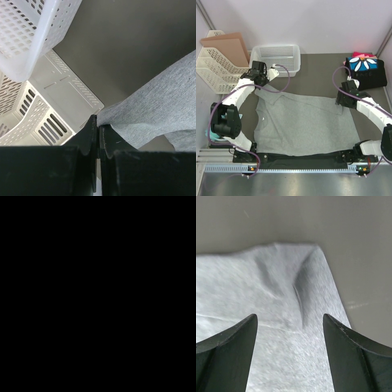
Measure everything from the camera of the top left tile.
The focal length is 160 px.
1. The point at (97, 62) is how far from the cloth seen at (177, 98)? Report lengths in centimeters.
15.2
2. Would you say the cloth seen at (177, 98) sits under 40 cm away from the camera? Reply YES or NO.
YES
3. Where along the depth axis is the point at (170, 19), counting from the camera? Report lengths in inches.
7.5
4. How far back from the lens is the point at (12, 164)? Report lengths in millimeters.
32
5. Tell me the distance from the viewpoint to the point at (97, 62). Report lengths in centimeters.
26.4
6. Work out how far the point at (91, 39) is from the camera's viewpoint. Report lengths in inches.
9.9
